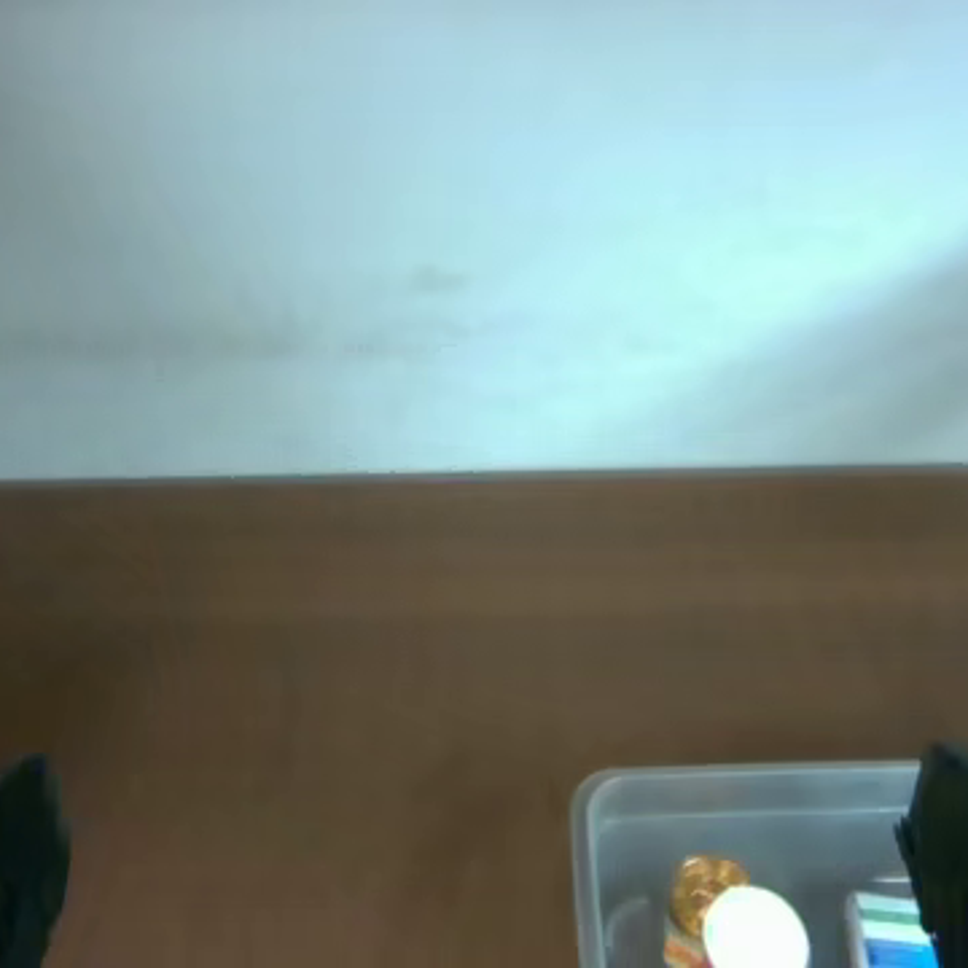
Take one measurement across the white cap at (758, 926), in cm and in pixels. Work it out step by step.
Physical size ~ 3.4 cm
Opposite edges: (703, 926), (802, 926)
Size in the image = 802 - 703 = 99 px
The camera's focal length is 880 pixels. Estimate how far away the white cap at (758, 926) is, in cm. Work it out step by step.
Distance from the camera = focal length * physical size / size in the image = 880 * 3.4 / 99 = 30.2 cm
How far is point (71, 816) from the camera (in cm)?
49.1
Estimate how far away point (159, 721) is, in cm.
53.9
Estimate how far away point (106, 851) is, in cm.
47.5
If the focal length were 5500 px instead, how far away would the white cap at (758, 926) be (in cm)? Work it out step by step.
Distance from the camera = focal length * physical size / size in the image = 5500 * 3.4 / 99 = 188.9 cm
